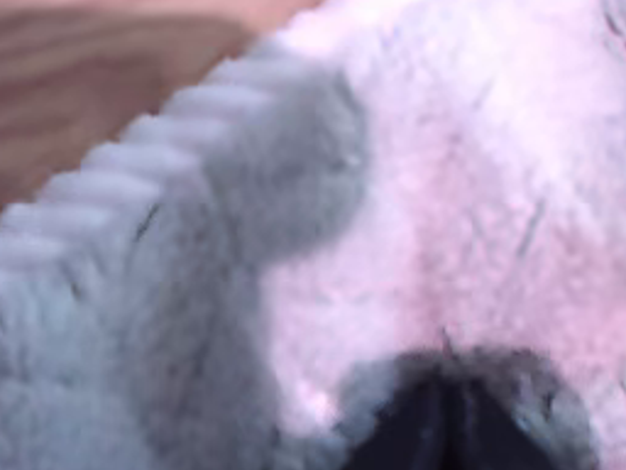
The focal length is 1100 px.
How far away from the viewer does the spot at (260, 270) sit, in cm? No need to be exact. It's roughly 13 cm from the lens.
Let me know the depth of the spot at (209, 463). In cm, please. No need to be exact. 13 cm, roughly.
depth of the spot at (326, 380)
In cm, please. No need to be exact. 13 cm or so.
